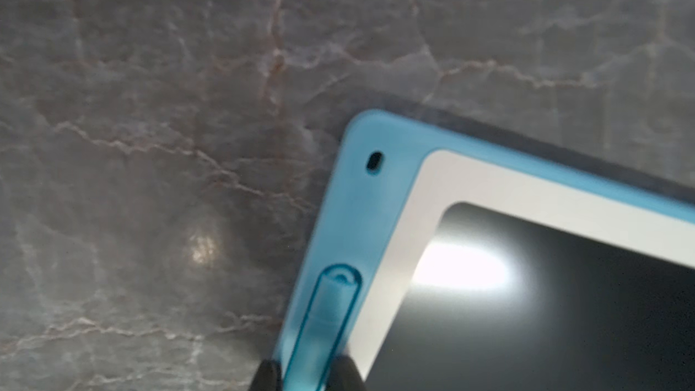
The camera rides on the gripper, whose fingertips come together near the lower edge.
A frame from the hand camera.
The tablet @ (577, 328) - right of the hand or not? Yes
